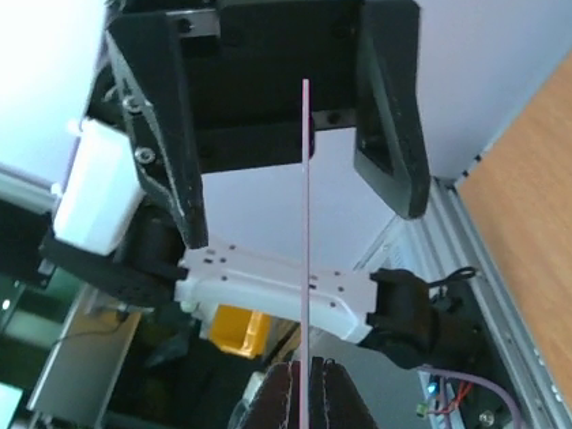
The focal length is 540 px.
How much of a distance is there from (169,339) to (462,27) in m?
3.53

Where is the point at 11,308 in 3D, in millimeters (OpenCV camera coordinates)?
(-1838, 628, 3651)

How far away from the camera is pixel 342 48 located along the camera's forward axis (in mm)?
199

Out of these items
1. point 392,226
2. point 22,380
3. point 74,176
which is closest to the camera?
point 74,176

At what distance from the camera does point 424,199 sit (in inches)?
6.09

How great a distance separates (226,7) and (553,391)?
478mm

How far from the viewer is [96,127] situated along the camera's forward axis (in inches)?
13.55

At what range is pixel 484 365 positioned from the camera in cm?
57.0

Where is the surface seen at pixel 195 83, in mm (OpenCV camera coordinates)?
(-35, -50, 206)

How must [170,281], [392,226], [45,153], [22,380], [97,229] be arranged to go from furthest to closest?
[22,380]
[392,226]
[45,153]
[170,281]
[97,229]

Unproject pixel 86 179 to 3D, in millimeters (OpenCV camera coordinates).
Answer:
(-146, -26, 396)

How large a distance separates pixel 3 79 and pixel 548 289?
0.72 meters

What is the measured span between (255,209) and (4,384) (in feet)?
10.59

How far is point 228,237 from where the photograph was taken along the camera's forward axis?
0.92 metres

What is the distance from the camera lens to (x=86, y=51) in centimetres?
69.6

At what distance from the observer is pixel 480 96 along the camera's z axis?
0.76m

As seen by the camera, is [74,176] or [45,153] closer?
[74,176]

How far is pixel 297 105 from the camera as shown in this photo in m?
0.22

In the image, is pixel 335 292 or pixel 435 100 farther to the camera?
pixel 435 100

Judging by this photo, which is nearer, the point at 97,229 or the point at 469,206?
the point at 97,229

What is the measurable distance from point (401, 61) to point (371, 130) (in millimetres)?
32

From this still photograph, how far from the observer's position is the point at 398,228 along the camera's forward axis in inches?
33.95

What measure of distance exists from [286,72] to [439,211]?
2.000 ft
